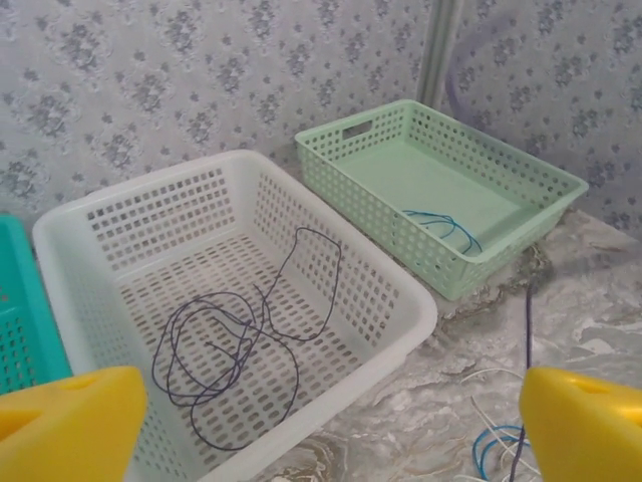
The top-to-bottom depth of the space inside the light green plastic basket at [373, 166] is 3.1 inches.
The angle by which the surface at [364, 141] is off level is 81 deg.
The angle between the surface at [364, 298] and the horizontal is 76 deg.
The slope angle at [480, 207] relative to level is 2 deg.
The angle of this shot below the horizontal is 44 deg.
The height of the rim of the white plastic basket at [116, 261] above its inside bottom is 4.1 inches.
